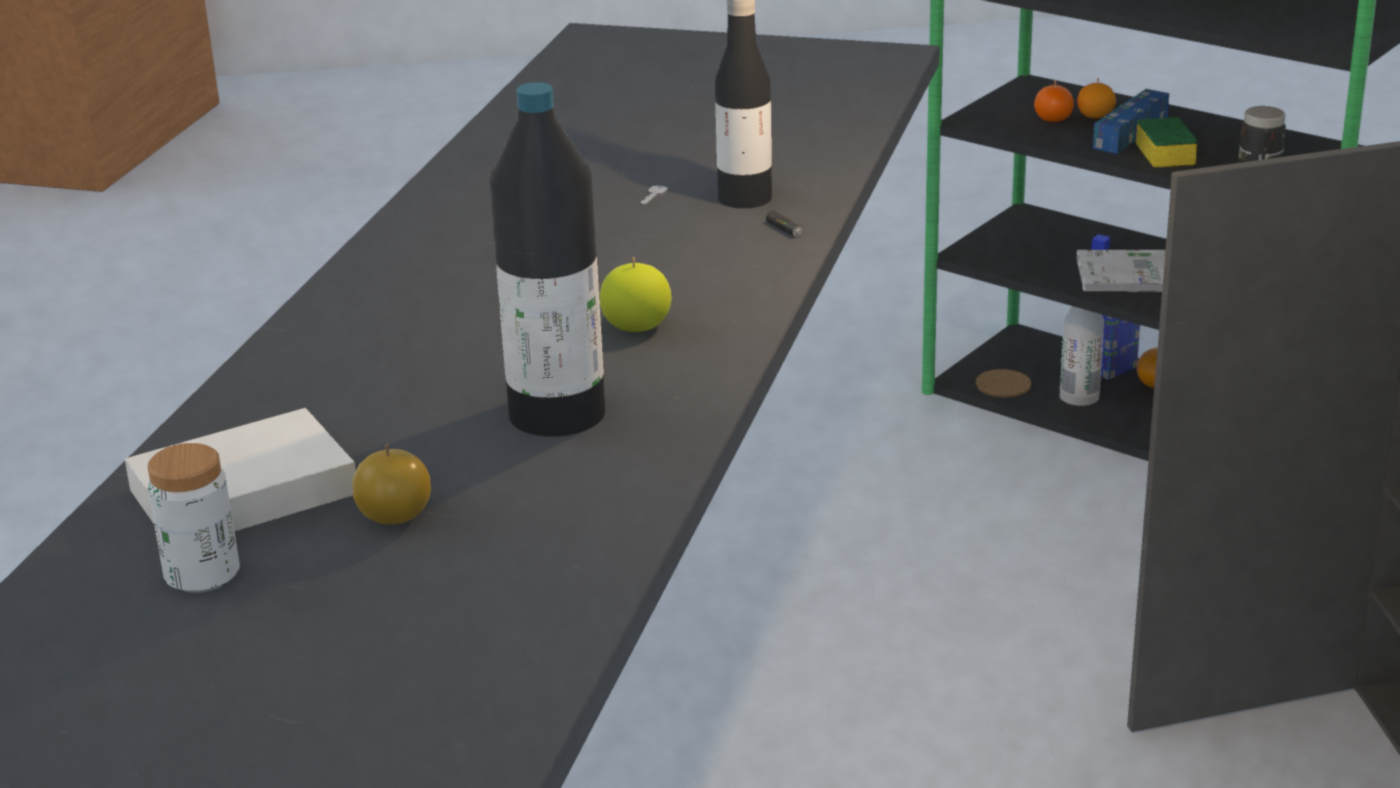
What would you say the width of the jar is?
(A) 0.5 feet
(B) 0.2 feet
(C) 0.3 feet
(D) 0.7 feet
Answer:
B
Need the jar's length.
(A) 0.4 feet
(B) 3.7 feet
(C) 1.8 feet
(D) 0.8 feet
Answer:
A
